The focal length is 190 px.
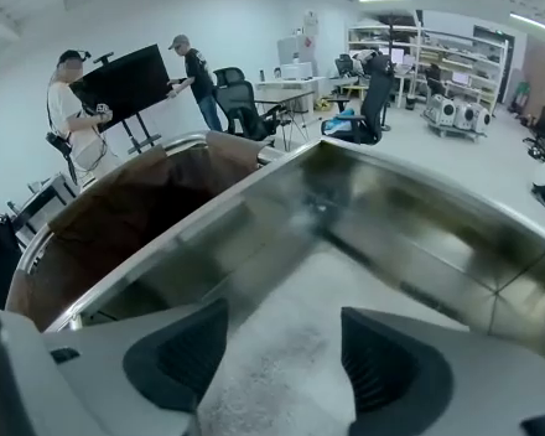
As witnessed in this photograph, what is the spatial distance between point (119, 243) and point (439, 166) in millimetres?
2679

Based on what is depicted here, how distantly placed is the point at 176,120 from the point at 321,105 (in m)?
2.685

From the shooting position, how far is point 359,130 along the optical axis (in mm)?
1486

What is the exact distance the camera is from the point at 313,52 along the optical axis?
270.1cm

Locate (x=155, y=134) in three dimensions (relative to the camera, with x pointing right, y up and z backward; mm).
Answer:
(-1797, 1258, -2438)

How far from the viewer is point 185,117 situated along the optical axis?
2.582 metres

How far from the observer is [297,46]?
2476 millimetres

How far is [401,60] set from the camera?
2639 millimetres

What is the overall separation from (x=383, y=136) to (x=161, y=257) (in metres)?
2.951

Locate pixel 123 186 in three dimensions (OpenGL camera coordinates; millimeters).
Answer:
(-284, 58, -299)

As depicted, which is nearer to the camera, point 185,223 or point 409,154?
point 185,223

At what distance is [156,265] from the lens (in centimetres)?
13.1

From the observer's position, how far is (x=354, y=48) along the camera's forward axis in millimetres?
3417

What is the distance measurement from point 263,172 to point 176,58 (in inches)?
127.51

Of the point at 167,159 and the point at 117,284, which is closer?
the point at 117,284

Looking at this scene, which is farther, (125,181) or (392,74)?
(392,74)

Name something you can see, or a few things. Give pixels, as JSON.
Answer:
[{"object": "white fuzzy cloth", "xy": [278, 395]}, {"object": "white towel", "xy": [289, 321]}]

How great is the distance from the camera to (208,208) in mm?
145
